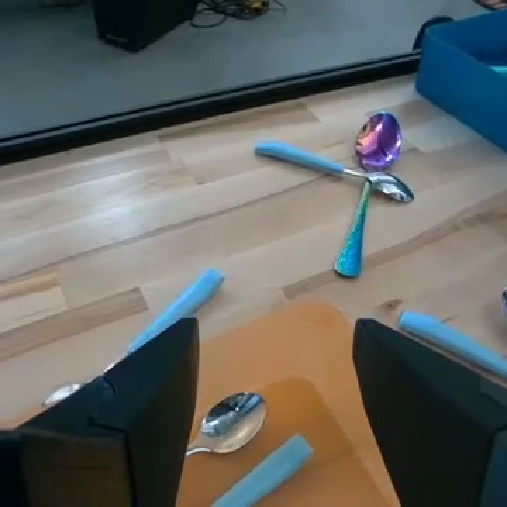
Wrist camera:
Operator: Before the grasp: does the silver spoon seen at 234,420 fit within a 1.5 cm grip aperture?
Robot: no
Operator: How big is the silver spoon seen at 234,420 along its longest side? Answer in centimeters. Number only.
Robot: 4.5
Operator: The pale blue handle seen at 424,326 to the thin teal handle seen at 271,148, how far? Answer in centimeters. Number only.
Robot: 22.2
